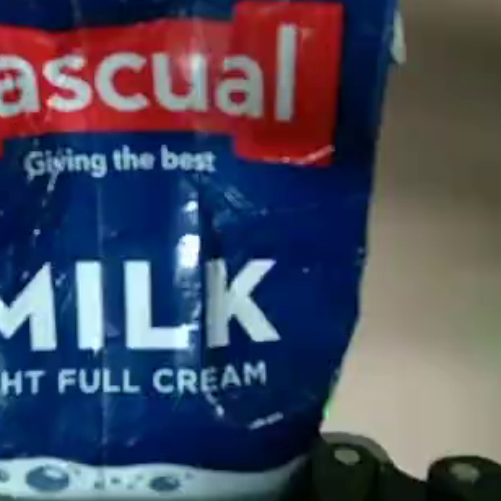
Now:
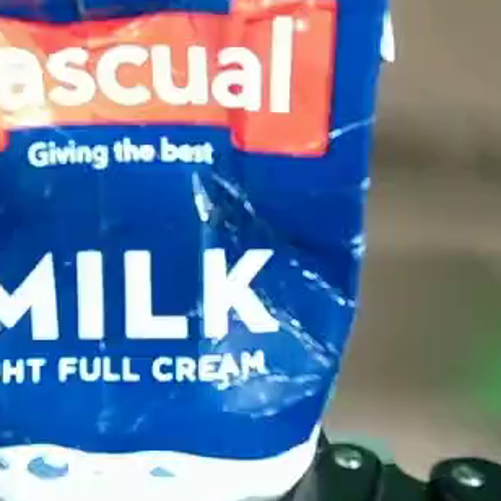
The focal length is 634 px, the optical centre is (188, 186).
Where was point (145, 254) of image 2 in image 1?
moved
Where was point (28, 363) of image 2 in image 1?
moved
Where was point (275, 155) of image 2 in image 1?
moved
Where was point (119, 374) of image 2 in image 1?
moved
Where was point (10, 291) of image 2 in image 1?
moved
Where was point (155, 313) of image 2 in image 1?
moved
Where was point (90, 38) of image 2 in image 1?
moved
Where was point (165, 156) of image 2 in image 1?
moved
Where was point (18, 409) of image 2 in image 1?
moved
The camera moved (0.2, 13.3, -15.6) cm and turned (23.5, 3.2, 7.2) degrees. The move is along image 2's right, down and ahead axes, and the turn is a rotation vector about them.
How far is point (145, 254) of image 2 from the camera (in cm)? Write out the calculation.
Match in image 1: it moved, so can't triangulate
Estimated depth ≈ 7.8 cm
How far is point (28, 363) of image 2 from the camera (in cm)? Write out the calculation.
Match in image 1: it moved, so can't triangulate
Estimated depth ≈ 8.0 cm
